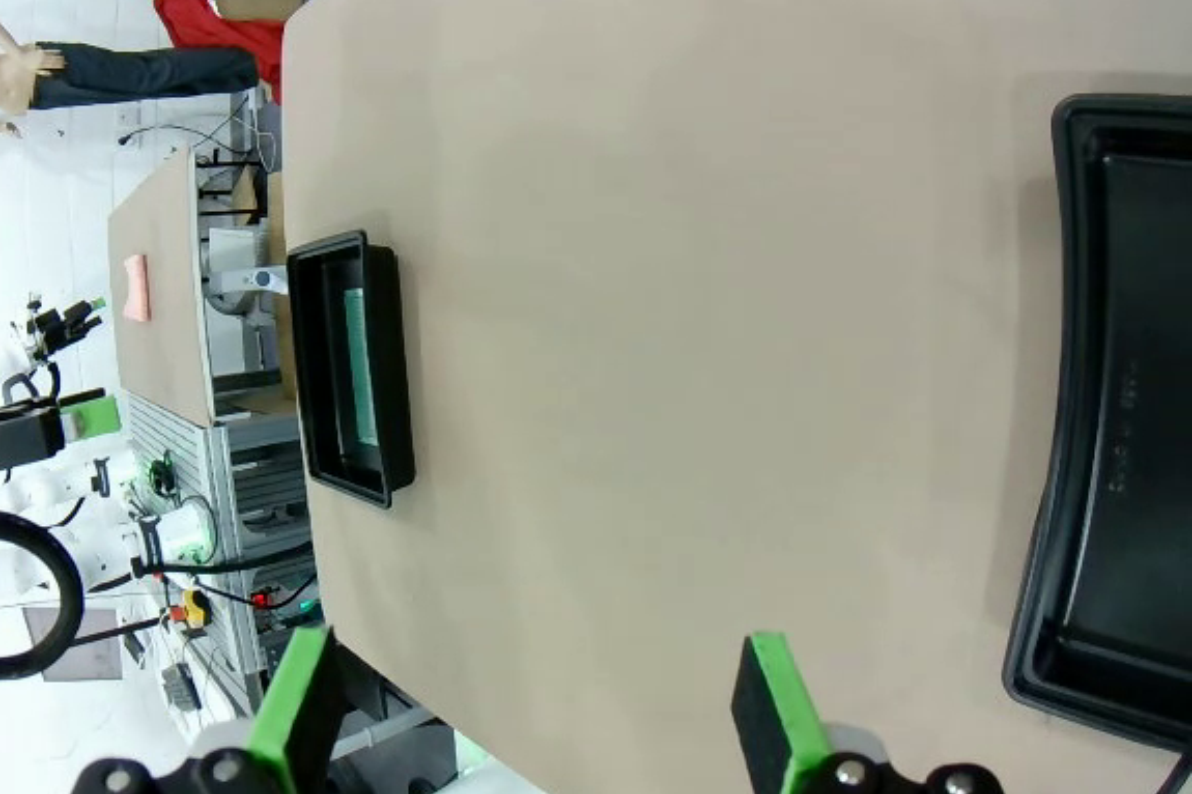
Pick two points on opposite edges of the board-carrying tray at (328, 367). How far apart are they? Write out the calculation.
Real size ≈ 18.7 cm
Edges: (340, 236), (361, 498)
Apparent size = √((361 - 340)² + (498 - 236)²) = 263 px
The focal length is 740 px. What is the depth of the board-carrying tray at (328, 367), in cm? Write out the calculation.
Depth = focal length · real size / apparent size = 740 · 18.7 / 263 = 52.6 cm
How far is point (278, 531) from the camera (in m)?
1.662
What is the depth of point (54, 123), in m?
2.445
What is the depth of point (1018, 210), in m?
0.201
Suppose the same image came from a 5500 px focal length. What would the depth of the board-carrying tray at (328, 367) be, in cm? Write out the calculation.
Depth = focal length · real size / apparent size = 5500 · 18.7 / 263 = 391.1 cm
